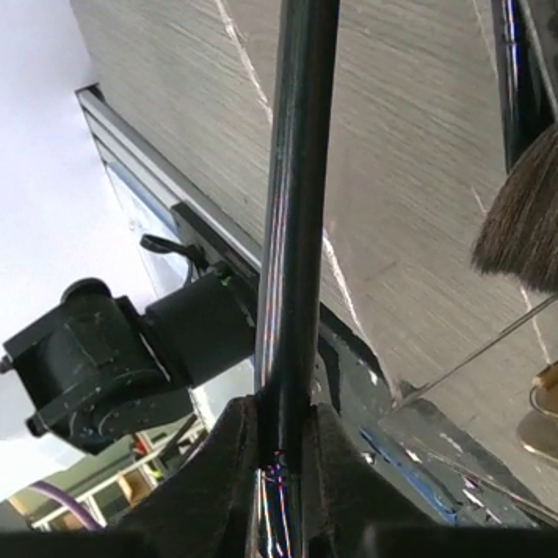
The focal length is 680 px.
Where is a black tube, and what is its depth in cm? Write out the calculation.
Pixel: (281, 364)
Opposite edges: (264, 256), (321, 260)
Span in the image = √((321 - 264)² + (260 - 256)²) = 57 px
True span ≈ 1.1 cm
Distance from the camera = focal length · true span / span in the image = 680 · 1.1 / 57 = 13.1 cm
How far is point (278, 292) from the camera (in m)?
0.127
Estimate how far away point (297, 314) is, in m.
0.127
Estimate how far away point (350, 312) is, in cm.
33.3
